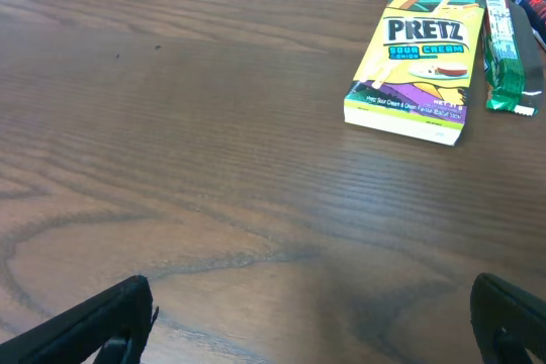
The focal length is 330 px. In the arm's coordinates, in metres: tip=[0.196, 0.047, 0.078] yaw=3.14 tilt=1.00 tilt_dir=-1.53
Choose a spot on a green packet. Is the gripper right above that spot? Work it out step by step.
Green packet: at (504, 56)
Going straight down, the gripper lands at: (318, 340)
Gap right in the image ≈ 0.138 m
Gap up in the image ≈ 0.182 m
Image right, in the arm's axes = (cos(yaw), sin(yaw)) = (cos(3.14), sin(3.14)) = (-1.000, 0.002)
Image up, in the arm's axes = (-sin(yaw), cos(yaw)) = (-0.002, -1.000)
Move = gap right × image right + gap up × image up = 0.138 × (-1.000, 0.002) + 0.182 × (-0.002, -1.000) = (-0.138, -0.182) m
New position = tip + move = (0.196, 0.047) + (-0.138, -0.182) = (0.058, -0.135) m
Distance to move = √((-0.138)² + (-0.182)²) = 0.228 m
Lined up (within 0.02 m)? 0.228 ≥ 0.02, so no
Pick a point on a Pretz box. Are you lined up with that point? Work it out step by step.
Pretz box: at (417, 62)
Going straight down, the gripper lands at: (318, 340)
Gap right in the image ≈ 0.075 m
Gap up in the image ≈ 0.178 m
Image right, in the arm's axes = (cos(yaw), sin(yaw)) = (cos(3.14), sin(3.14)) = (-1.000, 0.002)
Image up, in the arm's axes = (-sin(yaw), cos(yaw)) = (-0.002, -1.000)
Move = gap right × image right + gap up × image up = 0.075 × (-1.000, 0.002) + 0.178 × (-0.002, -1.000) = (-0.075, -0.178) m
New position = tip + move = (0.196, 0.047) + (-0.075, -0.178) = (0.121, -0.131) m
Distance to move = √((-0.075)² + (-0.178)²) = 0.193 m
Lined up (within 0.02 m)? 0.193 ≥ 0.02, so no
